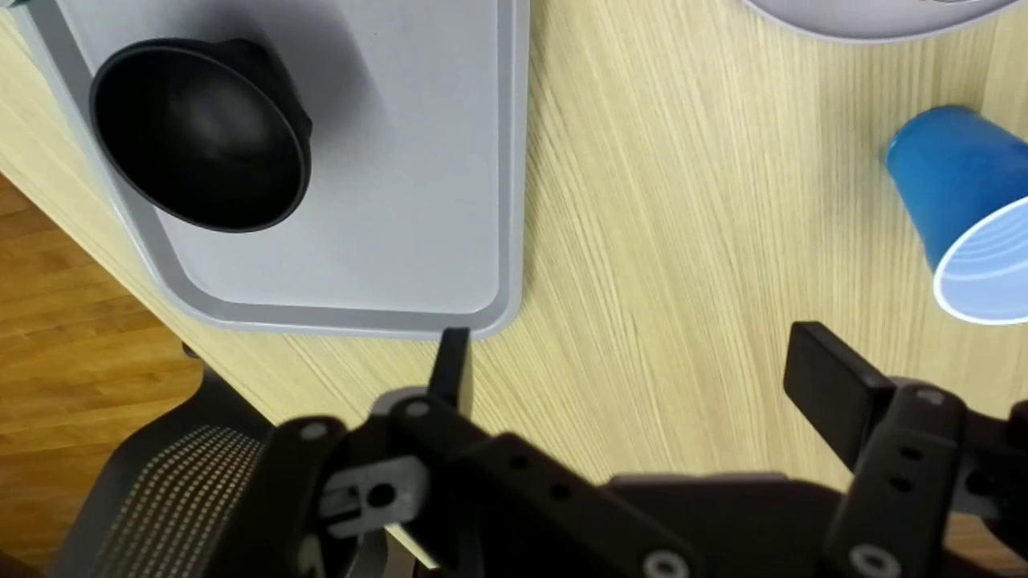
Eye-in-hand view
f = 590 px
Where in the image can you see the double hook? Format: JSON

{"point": null}

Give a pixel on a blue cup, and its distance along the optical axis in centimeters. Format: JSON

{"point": [955, 176], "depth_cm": 32.1}

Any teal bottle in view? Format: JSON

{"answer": false}

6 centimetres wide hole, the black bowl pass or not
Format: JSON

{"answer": false}

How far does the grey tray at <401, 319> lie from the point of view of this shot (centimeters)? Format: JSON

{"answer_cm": 50.8}

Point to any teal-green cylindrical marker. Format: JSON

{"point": null}

